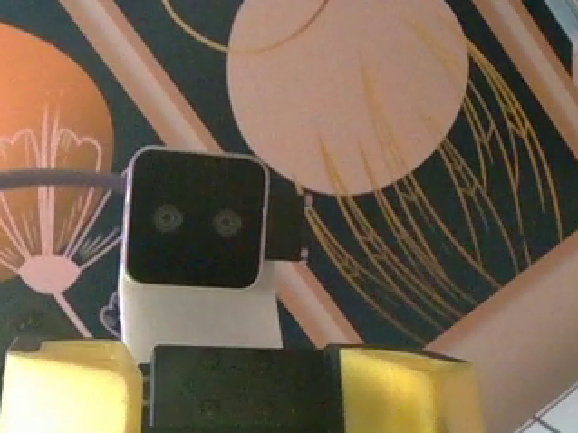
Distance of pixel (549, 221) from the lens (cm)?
Around 77.1 cm
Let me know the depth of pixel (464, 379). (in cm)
Around 15.6 cm
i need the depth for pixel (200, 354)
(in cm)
Around 20.1 cm
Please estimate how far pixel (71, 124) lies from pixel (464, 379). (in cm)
Around 63.3 cm
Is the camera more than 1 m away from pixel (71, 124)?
No
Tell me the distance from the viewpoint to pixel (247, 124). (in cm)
Around 74.1 cm
